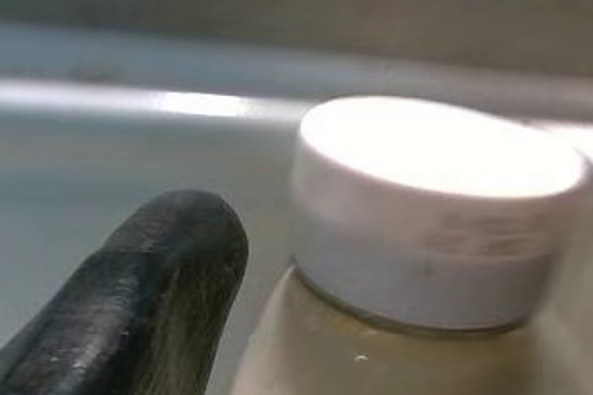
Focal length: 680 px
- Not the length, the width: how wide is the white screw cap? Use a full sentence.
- The white screw cap measures 3.8cm across.
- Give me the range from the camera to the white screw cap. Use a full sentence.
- The range from the camera to the white screw cap is 8.3cm.
